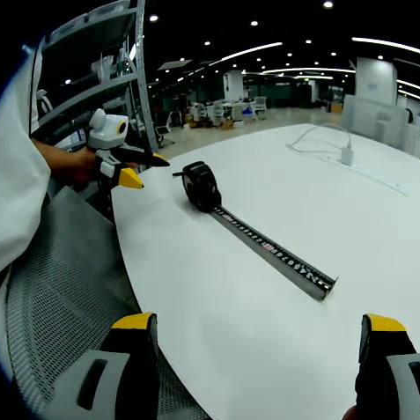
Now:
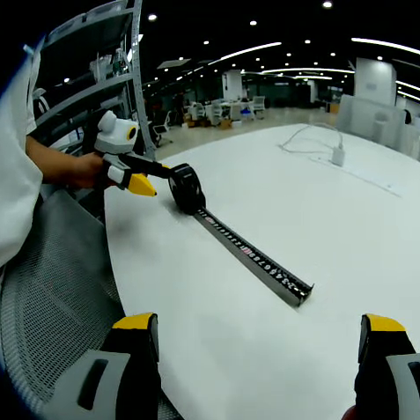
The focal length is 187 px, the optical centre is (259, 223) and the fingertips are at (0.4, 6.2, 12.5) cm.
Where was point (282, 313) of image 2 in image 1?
[300, 309]
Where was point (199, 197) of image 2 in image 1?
[215, 195]
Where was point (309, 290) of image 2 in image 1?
[332, 283]
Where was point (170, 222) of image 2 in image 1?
[185, 220]
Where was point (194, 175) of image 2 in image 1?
[210, 173]
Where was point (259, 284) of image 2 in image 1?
[282, 280]
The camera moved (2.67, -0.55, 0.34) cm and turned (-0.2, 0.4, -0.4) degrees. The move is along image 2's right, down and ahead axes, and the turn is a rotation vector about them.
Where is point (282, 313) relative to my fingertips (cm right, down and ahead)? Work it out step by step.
In image 1: (300, 309)
Lens distortion: too large to triangulate
Estimated depth ≈ 18.9 cm
Right of the camera ≈ 2.5 cm
Down from the camera ≈ 10.0 cm
From the fingertips = (right, down, depth) − fingertips = (2.5, 10.0, 18.9) − (0.4, 6.2, 12.5) = (2.1, 3.8, 6.4) cm
Is that point where the fingertips would close? no
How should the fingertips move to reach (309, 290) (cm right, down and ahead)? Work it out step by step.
In image 1: (332, 283)
Lens distortion: too large to triangulate
Estimated depth ≈ 19.6 cm
Right of the camera ≈ 5.6 cm
Down from the camera ≈ 7.5 cm
From the fingertips = (right, down, depth) − fingertips = (5.6, 7.5, 19.6) − (0.4, 6.2, 12.5) = (5.2, 1.3, 7.1) cm
Is that point where the fingertips would close? no
